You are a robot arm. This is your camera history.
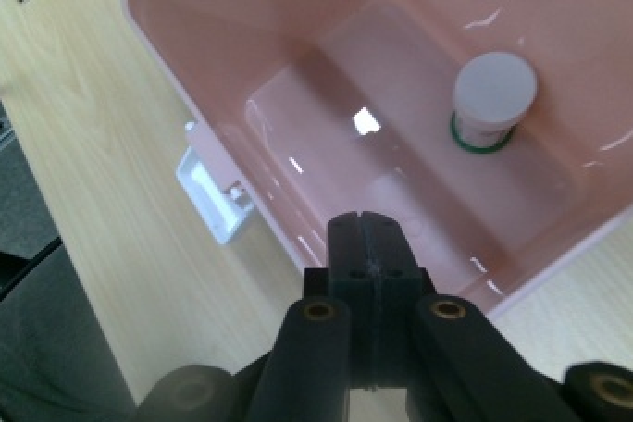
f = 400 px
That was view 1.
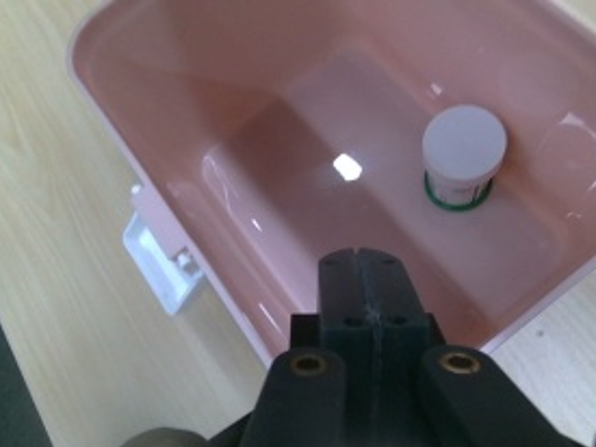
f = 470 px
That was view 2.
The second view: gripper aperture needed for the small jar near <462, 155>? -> ~3.8 centimetres
